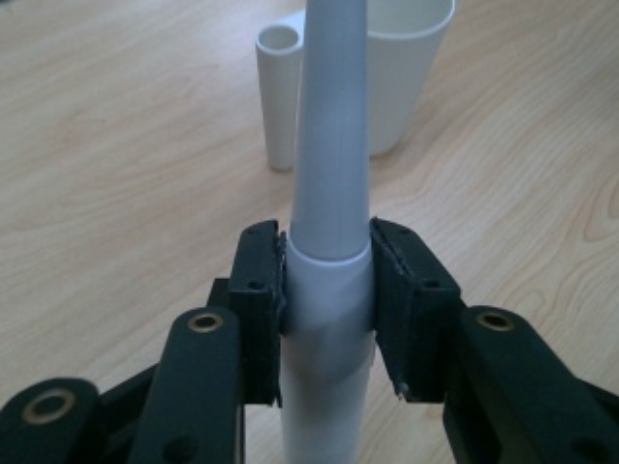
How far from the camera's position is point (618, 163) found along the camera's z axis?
306mm

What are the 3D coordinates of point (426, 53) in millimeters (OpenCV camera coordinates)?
(61, -94, 226)

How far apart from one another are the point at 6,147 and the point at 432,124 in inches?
11.91

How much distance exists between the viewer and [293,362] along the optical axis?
3.99 inches

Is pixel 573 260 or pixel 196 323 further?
pixel 573 260

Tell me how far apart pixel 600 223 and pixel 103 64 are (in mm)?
375

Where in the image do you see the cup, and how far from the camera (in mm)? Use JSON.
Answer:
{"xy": [393, 78], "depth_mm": 231}

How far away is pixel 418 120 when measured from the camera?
0.32 meters

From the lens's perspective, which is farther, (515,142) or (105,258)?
(515,142)

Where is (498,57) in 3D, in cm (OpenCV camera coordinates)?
(15.5, -14.5, 35.7)

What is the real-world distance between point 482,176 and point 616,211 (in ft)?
0.28

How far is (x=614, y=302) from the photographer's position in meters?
0.25

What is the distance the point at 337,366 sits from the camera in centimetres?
9.9

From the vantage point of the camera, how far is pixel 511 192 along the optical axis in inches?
11.31

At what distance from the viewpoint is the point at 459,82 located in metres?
0.34

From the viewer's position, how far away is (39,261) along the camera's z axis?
0.777ft

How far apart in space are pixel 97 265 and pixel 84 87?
0.16m

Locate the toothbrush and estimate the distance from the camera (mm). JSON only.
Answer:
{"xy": [325, 242], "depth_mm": 89}
